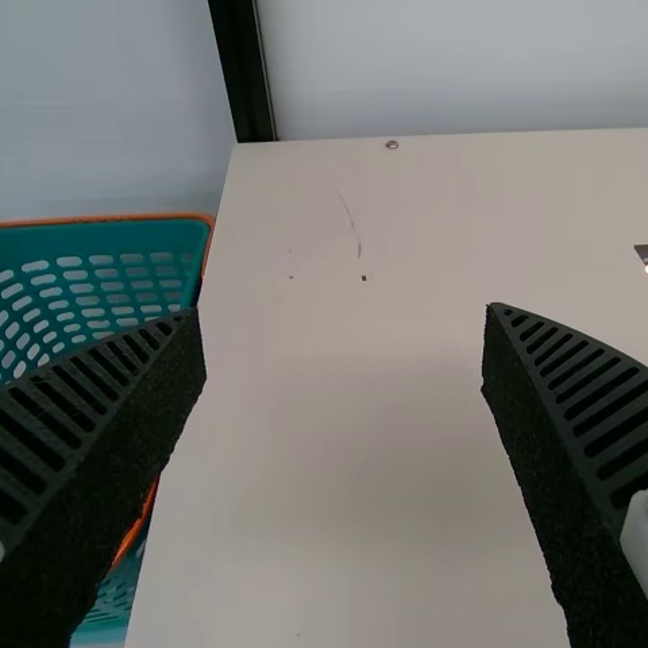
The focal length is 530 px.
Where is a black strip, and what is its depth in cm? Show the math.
Location: (235, 27)
Endpoints: (223, 74), (264, 66)
Size in the image = √((264 - 223)² + (74 - 66)²) = 42 px
Physical size ≈ 4.1 cm
Distance = focal length · physical size / size in the image = 530 · 4.1 / 42 = 51.7 cm
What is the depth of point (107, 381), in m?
0.099
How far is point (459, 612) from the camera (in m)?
0.260
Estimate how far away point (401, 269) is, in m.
0.425
